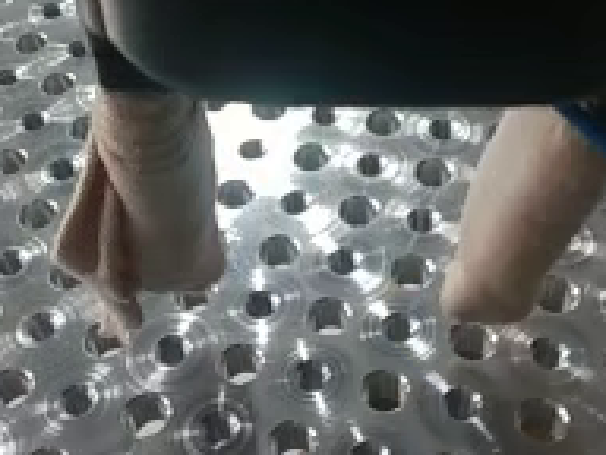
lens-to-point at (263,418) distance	0.18 m
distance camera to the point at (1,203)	0.22 m
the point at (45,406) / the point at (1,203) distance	0.06 m
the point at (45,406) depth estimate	0.18 m
